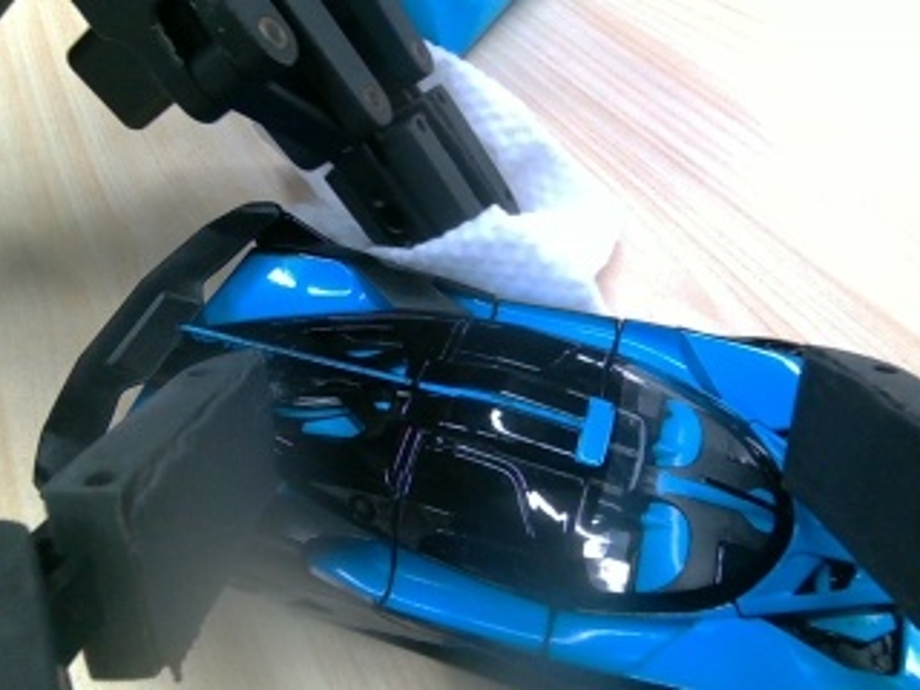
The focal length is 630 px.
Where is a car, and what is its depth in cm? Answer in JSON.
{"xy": [533, 510], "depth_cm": 9.1}
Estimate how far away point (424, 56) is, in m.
0.133
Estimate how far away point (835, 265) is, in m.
0.154
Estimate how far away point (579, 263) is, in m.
0.134
